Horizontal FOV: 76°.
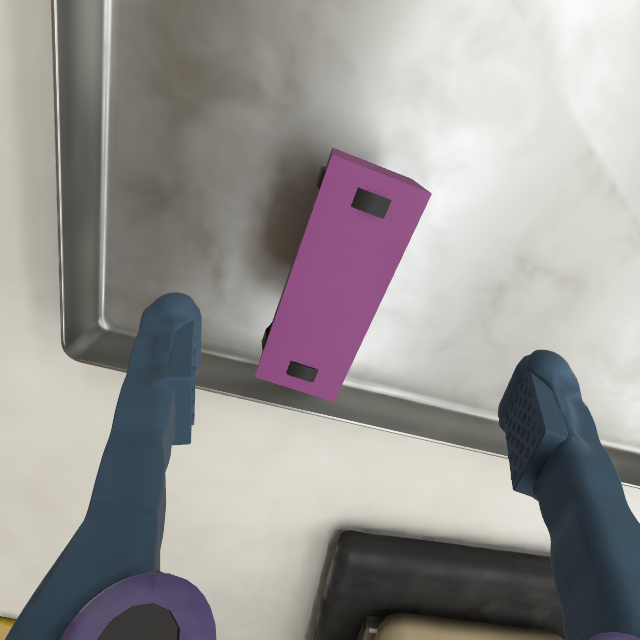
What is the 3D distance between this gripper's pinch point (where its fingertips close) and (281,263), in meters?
0.215

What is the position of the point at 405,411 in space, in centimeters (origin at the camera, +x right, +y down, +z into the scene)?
(7.9, 8.5, 37.7)

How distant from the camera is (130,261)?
1.117ft

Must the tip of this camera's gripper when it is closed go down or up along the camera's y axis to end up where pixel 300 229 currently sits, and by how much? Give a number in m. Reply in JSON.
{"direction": "up", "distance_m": 0.085}

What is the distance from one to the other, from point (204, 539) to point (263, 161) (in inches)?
17.76

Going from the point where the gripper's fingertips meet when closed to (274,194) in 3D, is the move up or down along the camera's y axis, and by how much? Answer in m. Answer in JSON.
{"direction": "up", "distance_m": 0.109}

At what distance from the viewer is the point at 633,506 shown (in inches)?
17.95

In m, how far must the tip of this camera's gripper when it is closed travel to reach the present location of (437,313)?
0.237

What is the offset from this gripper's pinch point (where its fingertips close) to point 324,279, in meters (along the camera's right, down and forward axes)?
(-0.009, -0.035, 0.093)

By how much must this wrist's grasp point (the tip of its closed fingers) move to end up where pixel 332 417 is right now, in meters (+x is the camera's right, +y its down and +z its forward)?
(-0.001, 0.070, 0.209)

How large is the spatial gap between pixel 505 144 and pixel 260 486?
0.410 metres

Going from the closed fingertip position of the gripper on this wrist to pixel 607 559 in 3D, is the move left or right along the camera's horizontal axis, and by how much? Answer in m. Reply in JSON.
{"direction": "right", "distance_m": 0.038}

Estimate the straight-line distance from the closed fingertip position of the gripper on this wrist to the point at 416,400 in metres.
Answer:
0.278

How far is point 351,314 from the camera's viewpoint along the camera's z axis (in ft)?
0.776

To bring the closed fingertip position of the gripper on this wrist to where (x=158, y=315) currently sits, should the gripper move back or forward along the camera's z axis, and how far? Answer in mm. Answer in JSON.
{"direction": "back", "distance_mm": 20}

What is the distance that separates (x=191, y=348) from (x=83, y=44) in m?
0.259

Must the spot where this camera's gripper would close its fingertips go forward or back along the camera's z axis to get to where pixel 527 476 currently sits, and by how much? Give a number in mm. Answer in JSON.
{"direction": "back", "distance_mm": 31}

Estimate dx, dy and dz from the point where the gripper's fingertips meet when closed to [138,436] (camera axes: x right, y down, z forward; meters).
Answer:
(-0.047, 0.010, -0.056)

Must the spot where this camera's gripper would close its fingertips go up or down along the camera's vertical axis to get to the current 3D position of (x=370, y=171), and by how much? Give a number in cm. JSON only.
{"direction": "up", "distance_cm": 8.6}

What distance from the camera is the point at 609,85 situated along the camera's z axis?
27.4 centimetres
